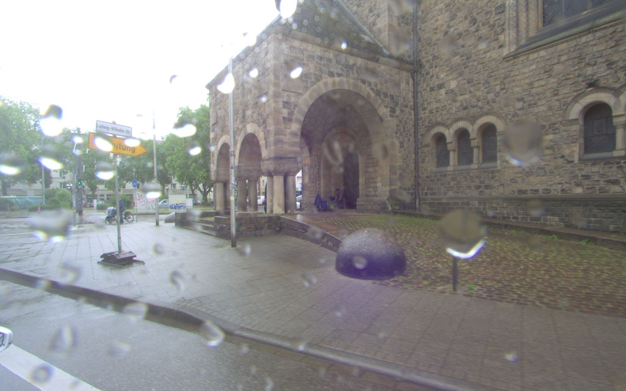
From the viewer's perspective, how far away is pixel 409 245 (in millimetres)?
7750

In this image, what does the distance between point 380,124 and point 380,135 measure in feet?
1.42

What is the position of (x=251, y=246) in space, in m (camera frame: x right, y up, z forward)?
(-1.67, -1.32, 9.15)

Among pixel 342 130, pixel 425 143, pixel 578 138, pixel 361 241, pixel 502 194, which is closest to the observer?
pixel 361 241

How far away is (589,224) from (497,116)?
4.49 meters

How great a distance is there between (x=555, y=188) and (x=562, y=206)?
0.57m

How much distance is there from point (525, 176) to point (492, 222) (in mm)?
2624

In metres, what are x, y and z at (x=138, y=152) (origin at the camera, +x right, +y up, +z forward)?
(-3.98, 0.95, 7.76)

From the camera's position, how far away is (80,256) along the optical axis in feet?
27.3

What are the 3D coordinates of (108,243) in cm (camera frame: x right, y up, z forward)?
(-640, -143, 1060)

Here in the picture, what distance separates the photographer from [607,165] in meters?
9.69

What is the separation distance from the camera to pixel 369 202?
15164 millimetres

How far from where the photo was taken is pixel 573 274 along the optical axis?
5591 millimetres

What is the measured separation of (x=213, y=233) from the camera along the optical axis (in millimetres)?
11952

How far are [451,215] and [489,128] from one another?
346 centimetres

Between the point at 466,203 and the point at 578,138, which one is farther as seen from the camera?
the point at 466,203

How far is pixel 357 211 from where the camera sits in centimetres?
1583

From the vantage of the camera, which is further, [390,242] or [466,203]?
[466,203]

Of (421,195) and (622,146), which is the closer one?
(622,146)

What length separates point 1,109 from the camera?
47.6 m

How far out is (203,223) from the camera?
14.1 m

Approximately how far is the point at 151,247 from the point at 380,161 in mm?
9554

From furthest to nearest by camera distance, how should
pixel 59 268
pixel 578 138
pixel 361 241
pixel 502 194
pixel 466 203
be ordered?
pixel 466 203 → pixel 502 194 → pixel 578 138 → pixel 59 268 → pixel 361 241
